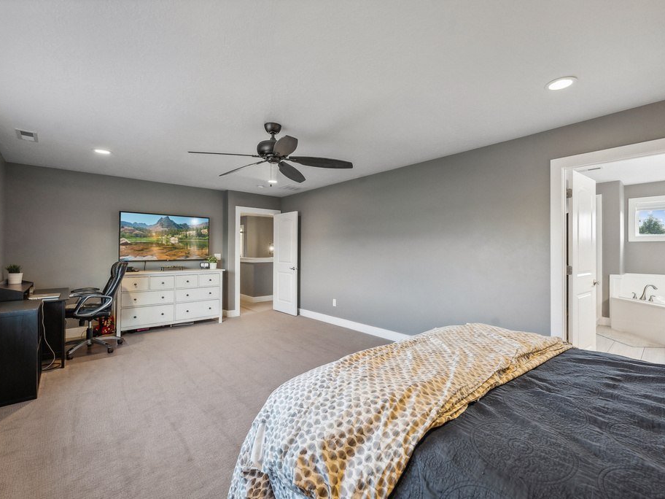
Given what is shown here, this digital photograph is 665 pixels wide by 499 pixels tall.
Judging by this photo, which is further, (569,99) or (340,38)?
(569,99)

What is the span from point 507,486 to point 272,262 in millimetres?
7350

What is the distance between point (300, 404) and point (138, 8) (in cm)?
199

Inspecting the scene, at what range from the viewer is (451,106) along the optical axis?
2.45m

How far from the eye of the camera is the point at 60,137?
3205 mm

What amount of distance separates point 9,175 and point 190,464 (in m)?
4.78

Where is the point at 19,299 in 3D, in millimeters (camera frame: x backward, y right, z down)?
(-3145, -3198, 511)

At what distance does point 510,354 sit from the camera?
4.95 feet

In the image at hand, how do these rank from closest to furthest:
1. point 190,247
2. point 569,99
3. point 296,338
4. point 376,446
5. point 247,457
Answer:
point 376,446 < point 247,457 < point 569,99 < point 296,338 < point 190,247

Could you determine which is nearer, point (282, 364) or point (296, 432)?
point (296, 432)

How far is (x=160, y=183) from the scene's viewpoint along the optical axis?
5.30 meters

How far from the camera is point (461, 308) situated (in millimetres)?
3550

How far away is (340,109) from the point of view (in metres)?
2.54

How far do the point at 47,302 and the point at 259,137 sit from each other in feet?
10.1

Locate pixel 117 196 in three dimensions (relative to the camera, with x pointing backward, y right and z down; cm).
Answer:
(-490, -345, -85)

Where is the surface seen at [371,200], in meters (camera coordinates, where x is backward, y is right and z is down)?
(-4.71, 0.62, -0.77)

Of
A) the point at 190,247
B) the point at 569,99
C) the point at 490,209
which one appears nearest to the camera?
the point at 569,99

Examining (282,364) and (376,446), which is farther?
(282,364)

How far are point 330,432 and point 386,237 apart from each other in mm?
3672

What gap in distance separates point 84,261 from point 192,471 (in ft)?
13.9

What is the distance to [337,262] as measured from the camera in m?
5.28

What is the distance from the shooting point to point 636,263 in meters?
5.07

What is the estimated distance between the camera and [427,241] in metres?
3.93
